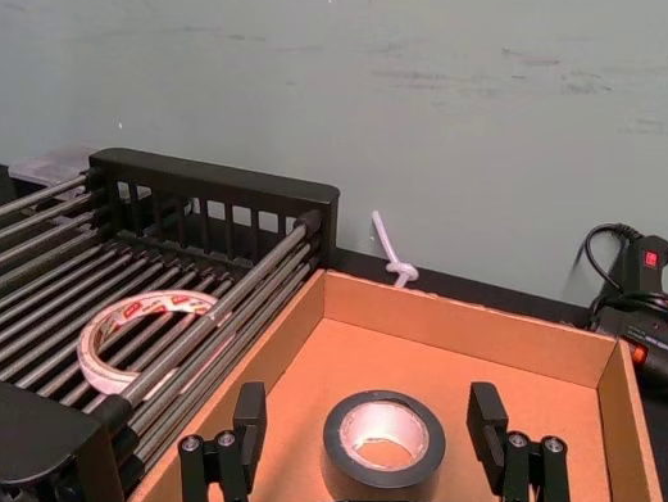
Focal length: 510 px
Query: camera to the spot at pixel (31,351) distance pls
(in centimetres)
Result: Depth: 31.2 cm.
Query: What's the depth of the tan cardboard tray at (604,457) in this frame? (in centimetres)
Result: Approximately 26.6 cm.
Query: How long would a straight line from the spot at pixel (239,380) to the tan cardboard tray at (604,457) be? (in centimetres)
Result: It's about 20.0 cm.
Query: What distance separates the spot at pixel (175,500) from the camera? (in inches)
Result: Its depth is about 8.7 in.
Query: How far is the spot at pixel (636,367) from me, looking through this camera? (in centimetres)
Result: About 30.3 cm.
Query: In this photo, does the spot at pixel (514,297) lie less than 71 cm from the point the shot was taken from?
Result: Yes.
